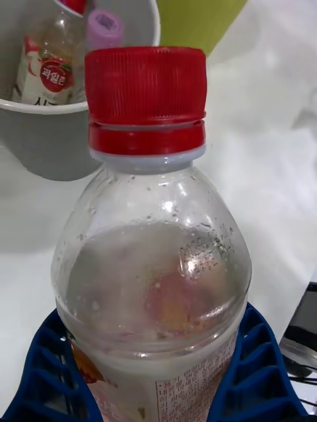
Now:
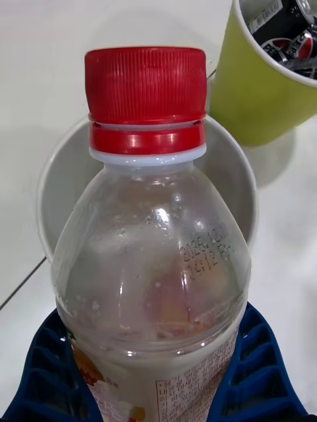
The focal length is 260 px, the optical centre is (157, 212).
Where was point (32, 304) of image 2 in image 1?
out of view
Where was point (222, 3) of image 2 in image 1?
out of view
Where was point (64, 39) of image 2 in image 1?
out of view
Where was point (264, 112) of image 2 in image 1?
[174, 14]
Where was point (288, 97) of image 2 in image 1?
out of view
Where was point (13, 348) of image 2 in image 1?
out of view
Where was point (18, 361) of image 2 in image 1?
out of view
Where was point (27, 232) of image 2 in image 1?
out of view
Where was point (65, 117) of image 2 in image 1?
out of view
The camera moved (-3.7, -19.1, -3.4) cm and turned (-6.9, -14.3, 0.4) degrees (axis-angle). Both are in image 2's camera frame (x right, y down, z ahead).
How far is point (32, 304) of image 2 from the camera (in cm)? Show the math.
Same point in image 1: out of view, so can't triangulate
Depth by eye ≈ 44.3 cm
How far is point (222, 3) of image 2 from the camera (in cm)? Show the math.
Same point in image 1: out of view, so can't triangulate
Depth by eye ≈ 51.9 cm
